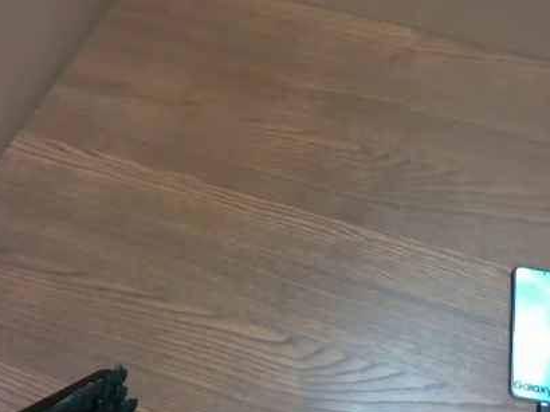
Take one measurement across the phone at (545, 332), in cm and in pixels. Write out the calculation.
Actual span ~ 15.6 cm
Endpoints: (544, 401), (546, 271)
Span in the image = sqrt((546 - 544)**2 + (401 - 271)**2) = 130 px
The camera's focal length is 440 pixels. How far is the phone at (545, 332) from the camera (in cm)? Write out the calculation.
Distance = focal length * actual span / span in the image = 440 * 15.6 / 130 = 52.8 cm
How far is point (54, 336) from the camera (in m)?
0.498
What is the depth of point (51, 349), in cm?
49.1
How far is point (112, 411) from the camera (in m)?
0.085
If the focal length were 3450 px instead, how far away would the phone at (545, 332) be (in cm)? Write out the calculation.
Distance = focal length * actual span / span in the image = 3450 * 15.6 / 130 = 414.0 cm
